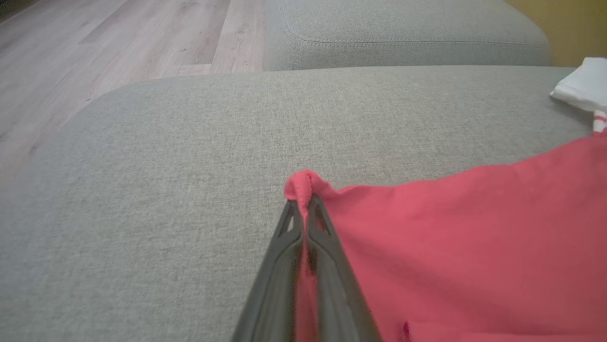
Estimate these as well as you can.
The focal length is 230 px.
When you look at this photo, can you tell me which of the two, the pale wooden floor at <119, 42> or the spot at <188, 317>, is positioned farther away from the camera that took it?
the pale wooden floor at <119, 42>
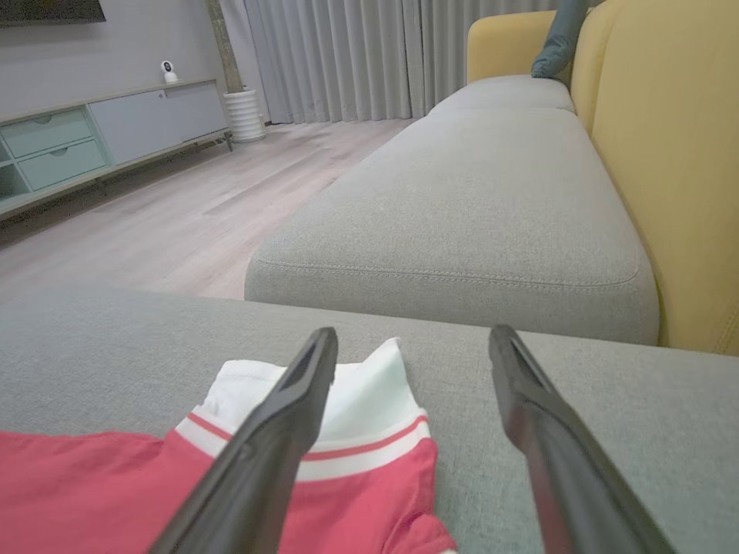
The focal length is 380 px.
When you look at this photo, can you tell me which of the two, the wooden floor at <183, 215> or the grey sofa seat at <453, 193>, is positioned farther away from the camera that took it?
the wooden floor
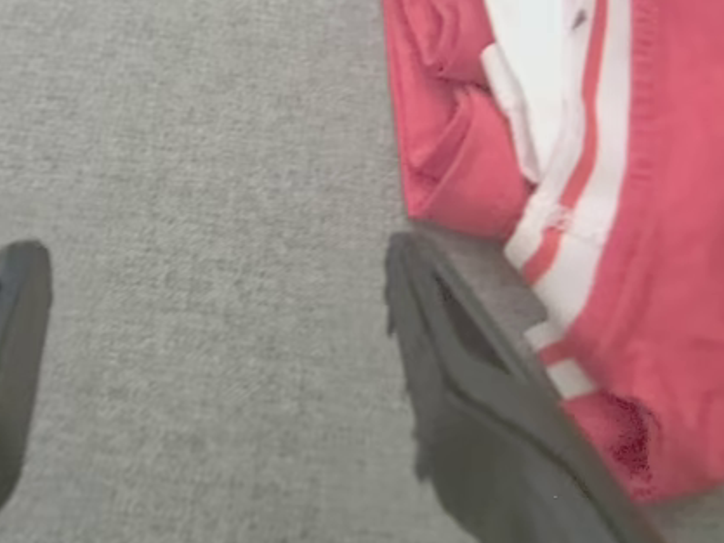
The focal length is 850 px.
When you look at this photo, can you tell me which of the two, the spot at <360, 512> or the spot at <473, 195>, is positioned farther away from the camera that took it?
the spot at <473, 195>
